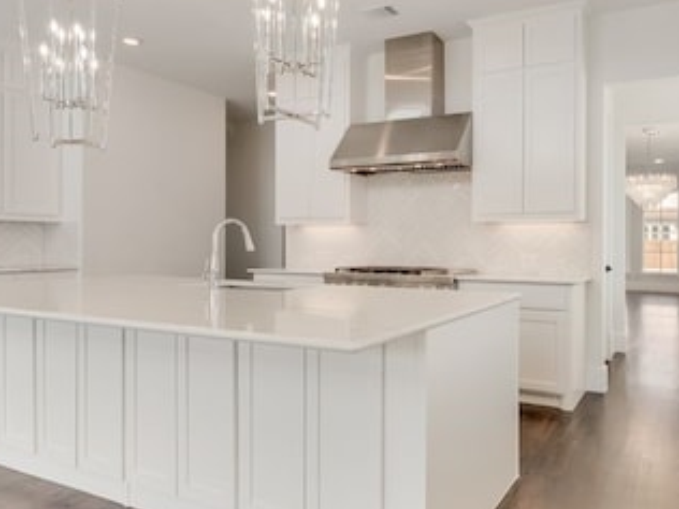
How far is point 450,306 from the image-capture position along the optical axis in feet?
6.82

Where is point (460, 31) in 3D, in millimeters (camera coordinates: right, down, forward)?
(1058, -1902, 4516)

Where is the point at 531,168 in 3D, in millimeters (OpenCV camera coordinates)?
(1504, -668, 4039)

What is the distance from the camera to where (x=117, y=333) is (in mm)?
2575

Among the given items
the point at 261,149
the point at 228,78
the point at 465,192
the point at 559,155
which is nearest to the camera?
the point at 559,155

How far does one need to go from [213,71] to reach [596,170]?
3.99m

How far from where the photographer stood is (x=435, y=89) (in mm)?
4622

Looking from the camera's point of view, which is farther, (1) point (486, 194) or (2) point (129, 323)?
(1) point (486, 194)

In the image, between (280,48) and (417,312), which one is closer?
(417,312)

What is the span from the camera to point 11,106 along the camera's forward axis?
5290 millimetres

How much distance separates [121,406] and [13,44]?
412 cm

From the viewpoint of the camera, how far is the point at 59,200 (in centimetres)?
568

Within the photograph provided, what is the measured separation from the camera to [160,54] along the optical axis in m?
5.48

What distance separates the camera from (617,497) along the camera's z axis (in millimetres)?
2381

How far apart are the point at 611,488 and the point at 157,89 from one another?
18.5 feet

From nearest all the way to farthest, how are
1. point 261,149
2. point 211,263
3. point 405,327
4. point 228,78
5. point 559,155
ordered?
point 405,327 < point 211,263 < point 559,155 < point 228,78 < point 261,149

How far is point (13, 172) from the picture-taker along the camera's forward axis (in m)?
5.31

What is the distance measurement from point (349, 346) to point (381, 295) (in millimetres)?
1237

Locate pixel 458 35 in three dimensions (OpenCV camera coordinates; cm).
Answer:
(106, -191, 462)

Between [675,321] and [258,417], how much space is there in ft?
23.9

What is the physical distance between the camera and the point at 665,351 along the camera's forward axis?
5.41 m

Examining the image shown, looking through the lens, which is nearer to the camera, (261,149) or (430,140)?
(430,140)

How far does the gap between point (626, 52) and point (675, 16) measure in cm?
41
